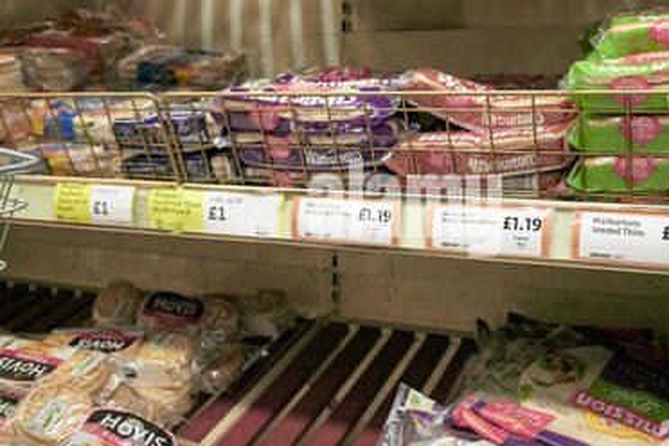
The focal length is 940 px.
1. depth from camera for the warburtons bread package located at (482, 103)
Around 93.2 cm.
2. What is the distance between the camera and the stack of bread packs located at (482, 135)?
Around 92.4 cm.
